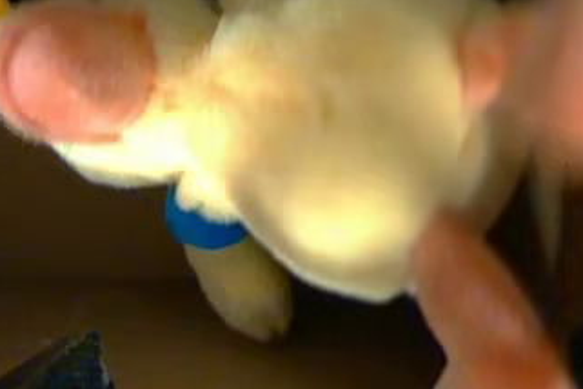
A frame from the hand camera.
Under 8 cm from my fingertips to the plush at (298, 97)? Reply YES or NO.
YES
